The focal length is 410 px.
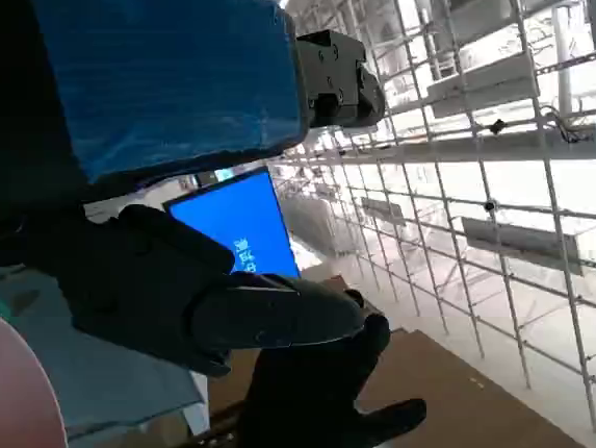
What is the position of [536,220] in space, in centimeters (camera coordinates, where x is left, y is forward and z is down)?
(-181.1, 303.5, -2.8)

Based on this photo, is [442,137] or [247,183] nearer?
[247,183]

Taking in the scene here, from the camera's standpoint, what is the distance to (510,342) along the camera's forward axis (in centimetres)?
349.3

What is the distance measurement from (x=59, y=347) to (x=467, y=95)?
3144 millimetres

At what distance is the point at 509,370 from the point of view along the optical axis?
3435 mm

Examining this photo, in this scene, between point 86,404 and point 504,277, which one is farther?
point 504,277

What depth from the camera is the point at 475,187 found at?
351.0cm

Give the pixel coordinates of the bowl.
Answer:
[14,403]

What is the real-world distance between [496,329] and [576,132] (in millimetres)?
1964

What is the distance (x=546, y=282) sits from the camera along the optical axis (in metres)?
3.154

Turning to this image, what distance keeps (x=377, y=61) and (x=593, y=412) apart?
11.418 ft

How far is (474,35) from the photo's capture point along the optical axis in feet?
9.389

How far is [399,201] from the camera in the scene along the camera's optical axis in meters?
4.636

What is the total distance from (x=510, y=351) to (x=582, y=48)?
95.97 inches

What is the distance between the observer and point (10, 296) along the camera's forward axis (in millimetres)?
1078

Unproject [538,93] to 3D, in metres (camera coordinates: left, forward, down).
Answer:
(-1.554, 2.567, -0.845)

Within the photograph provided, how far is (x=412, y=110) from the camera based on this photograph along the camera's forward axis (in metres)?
3.858
